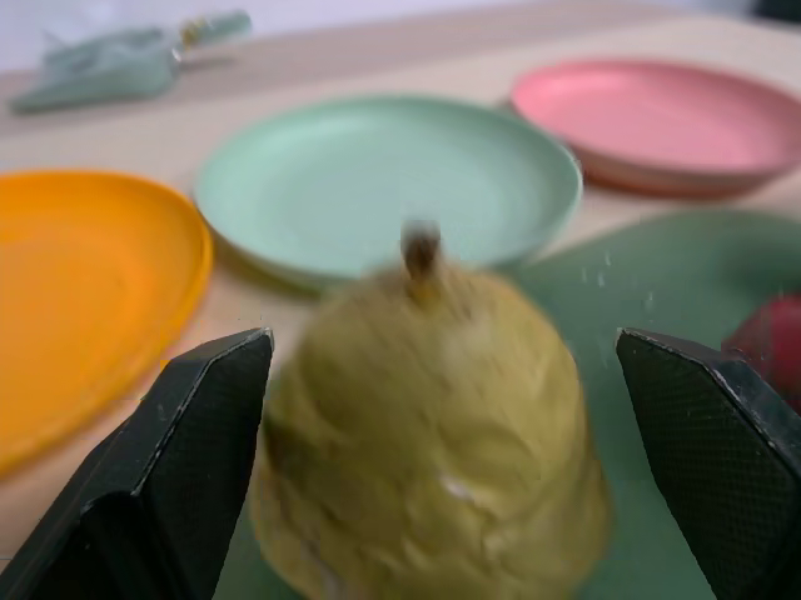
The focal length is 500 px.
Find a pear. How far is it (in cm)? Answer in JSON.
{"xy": [426, 425], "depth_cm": 7.1}
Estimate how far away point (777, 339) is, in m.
0.123
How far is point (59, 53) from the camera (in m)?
0.473
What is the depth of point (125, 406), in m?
0.166
